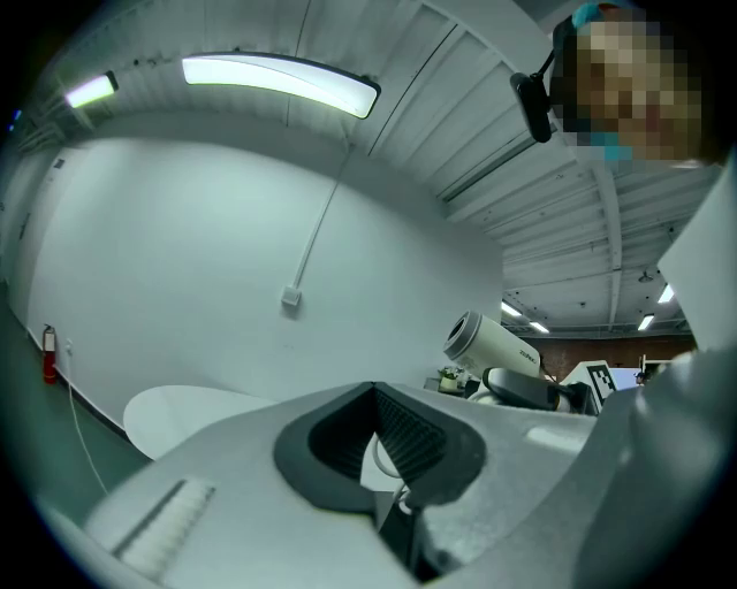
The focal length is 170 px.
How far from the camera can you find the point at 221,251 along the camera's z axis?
0.746 m

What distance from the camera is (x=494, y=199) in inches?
40.74

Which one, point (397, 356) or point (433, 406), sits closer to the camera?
point (433, 406)

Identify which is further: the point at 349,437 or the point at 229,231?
the point at 229,231

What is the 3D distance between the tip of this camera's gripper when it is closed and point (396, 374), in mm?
1044

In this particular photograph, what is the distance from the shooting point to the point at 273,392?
76.2 cm

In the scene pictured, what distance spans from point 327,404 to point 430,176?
1.621 meters

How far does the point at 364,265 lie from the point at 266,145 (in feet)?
3.667

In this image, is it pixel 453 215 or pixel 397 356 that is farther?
pixel 453 215

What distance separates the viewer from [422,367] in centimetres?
111.0

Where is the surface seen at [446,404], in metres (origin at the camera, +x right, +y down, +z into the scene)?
(0.039, 0.057, 0.076)

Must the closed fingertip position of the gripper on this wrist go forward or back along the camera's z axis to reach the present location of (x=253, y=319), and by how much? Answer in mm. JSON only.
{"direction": "forward", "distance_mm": 671}

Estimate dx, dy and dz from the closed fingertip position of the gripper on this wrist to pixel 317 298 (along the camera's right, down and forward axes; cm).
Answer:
(-29.5, -2.8, 80.6)

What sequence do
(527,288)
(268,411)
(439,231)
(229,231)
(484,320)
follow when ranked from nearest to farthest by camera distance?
(268,411), (484,320), (229,231), (439,231), (527,288)

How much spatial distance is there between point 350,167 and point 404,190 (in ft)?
1.493

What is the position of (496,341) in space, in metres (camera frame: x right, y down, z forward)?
(0.162, 0.061, 0.190)

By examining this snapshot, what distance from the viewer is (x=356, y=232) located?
3.443 ft

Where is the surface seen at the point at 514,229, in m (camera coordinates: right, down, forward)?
(1.457, -0.654, 1.408)

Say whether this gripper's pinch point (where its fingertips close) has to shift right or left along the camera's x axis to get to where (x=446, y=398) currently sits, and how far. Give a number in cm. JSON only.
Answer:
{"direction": "right", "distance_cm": 3.5}

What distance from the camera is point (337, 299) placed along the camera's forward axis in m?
0.958

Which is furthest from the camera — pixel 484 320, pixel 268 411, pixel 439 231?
pixel 439 231

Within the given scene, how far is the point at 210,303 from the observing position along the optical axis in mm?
699

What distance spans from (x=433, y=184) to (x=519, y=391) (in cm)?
160.5

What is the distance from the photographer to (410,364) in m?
1.081

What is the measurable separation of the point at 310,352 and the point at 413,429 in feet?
2.960

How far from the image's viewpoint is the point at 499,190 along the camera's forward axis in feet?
3.131

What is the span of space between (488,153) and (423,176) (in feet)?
1.770
